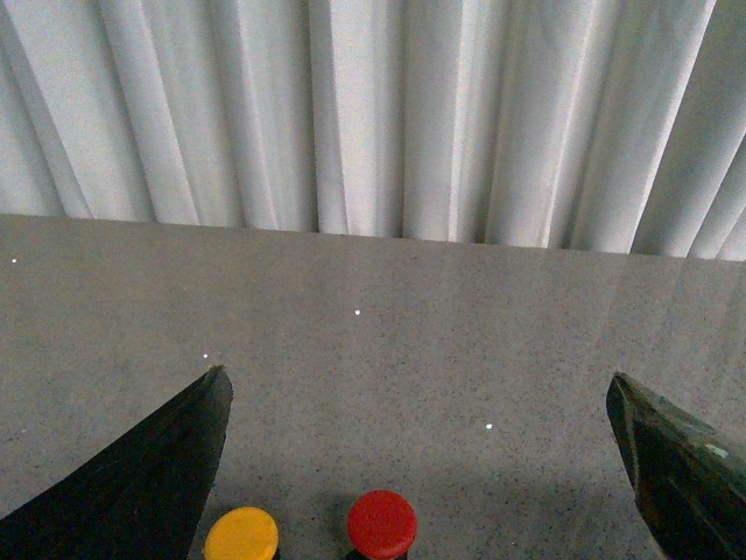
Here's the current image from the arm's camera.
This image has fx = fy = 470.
How far forward is the yellow button at x=245, y=536, measured from the fingertips along where the gripper points in mm?
71 millimeters
Estimate how much forward motion is left before the fingertips come level with the red button at x=381, y=519. I need it in mm.
78 millimeters
Move the jaws to point at the red button at x=381, y=519: how far each way in mm?
left by 4 millimeters and down by 167 millimeters
Where is the yellow button at x=245, y=536 left-right relative to the gripper fingers, and how far in mm?
left by 77 millimeters
gripper cam: up or down to line up with the yellow button at x=245, y=536?
down
